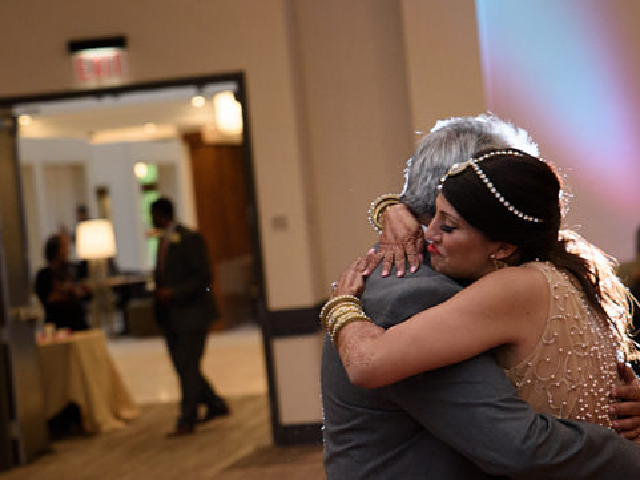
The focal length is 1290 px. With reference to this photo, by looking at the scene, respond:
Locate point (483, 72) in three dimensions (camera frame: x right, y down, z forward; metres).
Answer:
(1.07, -1.09, 8.53)

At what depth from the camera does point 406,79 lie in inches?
342

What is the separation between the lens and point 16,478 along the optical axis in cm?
836

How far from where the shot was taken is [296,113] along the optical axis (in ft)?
27.9

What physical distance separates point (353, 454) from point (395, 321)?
214mm

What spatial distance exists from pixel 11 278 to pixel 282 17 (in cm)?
262

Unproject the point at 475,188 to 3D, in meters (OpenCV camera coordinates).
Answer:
(0.22, -0.07, 1.86)

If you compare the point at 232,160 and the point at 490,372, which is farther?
the point at 232,160

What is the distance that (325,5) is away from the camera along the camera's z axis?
8811mm

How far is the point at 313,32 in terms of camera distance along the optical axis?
347 inches

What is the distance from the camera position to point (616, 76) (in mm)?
8763

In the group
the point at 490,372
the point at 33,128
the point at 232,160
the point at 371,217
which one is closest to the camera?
the point at 490,372

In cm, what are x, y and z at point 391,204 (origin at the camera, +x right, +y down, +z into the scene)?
(12, -6, 209)

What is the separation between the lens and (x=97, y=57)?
28.0 feet

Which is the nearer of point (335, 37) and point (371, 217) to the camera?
point (371, 217)

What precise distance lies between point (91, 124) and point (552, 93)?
31.0 ft

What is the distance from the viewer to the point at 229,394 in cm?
1141

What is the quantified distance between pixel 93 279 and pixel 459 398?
1701 centimetres

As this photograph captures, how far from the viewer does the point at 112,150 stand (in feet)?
67.7

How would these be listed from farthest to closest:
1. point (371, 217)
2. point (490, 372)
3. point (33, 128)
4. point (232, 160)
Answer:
1. point (232, 160)
2. point (33, 128)
3. point (371, 217)
4. point (490, 372)

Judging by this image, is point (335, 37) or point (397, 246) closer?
point (397, 246)

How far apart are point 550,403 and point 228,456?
6588 millimetres

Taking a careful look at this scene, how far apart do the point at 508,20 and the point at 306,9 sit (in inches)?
54.2
